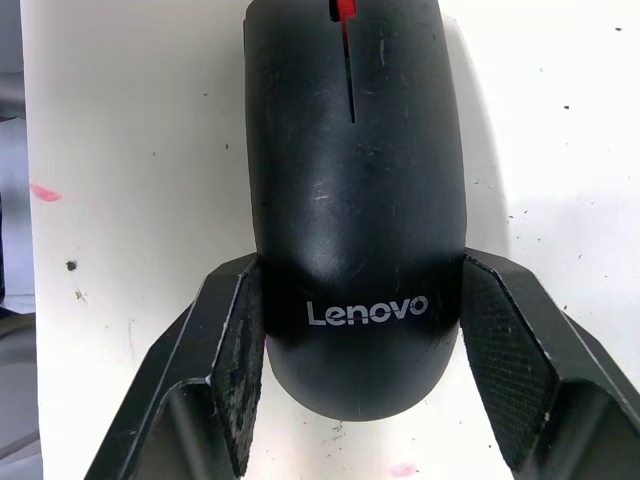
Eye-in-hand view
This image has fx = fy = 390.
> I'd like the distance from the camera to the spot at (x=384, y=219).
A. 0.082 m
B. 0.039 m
A. 0.082 m
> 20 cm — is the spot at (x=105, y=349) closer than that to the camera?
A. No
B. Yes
B. Yes
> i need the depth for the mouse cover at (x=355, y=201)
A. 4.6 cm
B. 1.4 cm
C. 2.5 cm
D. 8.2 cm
D. 8.2 cm
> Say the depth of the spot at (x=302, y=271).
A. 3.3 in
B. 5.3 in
A. 3.3 in
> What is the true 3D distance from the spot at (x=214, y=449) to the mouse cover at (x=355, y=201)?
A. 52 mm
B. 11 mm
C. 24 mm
A. 52 mm
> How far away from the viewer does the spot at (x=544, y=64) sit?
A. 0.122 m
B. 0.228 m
A. 0.122 m
